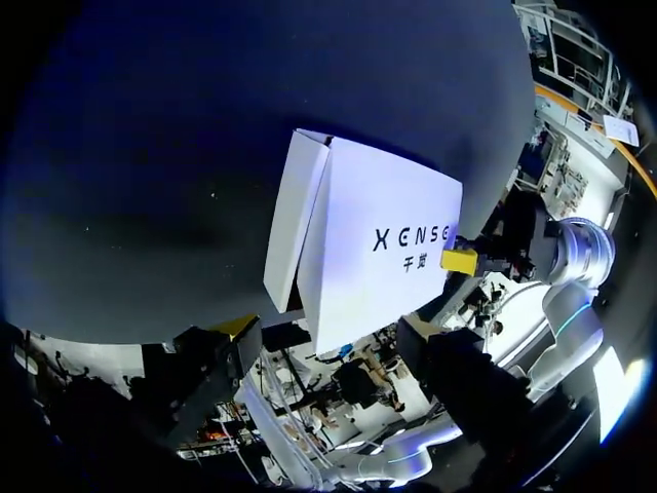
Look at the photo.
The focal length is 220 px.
Operator: Measure how far the box seen at (359,252) and point (201,238) are from each other. [mm] Reply in plain English.
Robot: A string stretched from the box seen at (359,252) to point (201,238) would measure 113 mm.
Operator: How far does the camera sit from the box seen at (359,252)? [mm] Reply in plain English.
Robot: The range from the camera to the box seen at (359,252) is 133 mm.
Operator: What depth does the camera see point (389,105) at? [mm] Reply in plain English.
Robot: The distance between the camera and point (389,105) comes out to 150 mm.
Operator: Taking 55 mm as the threshold, is point (165,273) beyond it from the camera?
Robot: Yes
Operator: Of point (414,264) and point (201,238), is the latter farther from the camera?
Robot: No
Operator: How far back from the lens is point (455,92)? [mm] Reply in plain English.
Robot: Relative to the camera, point (455,92) sits at a depth of 173 mm.
Operator: What's the 3D distance point (455,92) to point (389,105)? [mm] Reply in plain English.
Robot: The straight-line distance between point (455,92) and point (389,105) is 110 mm.
